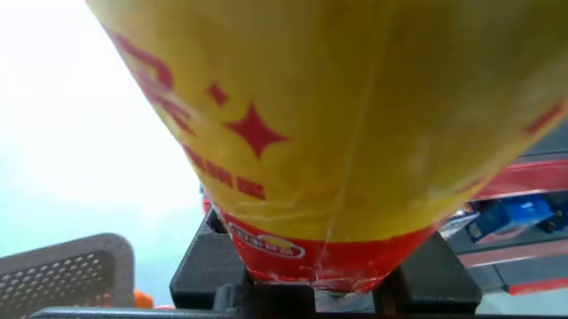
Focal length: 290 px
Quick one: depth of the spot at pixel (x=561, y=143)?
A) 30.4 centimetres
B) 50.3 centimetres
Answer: A
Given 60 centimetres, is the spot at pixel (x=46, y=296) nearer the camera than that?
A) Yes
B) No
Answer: A
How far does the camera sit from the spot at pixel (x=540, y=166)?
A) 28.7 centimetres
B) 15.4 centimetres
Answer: A
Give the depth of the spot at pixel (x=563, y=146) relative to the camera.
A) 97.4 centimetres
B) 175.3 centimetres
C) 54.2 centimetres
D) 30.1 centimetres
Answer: D
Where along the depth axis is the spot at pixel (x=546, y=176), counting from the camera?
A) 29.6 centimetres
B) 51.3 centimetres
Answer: A
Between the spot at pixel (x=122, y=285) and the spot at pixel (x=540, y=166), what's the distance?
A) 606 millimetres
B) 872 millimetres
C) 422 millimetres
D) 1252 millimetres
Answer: C
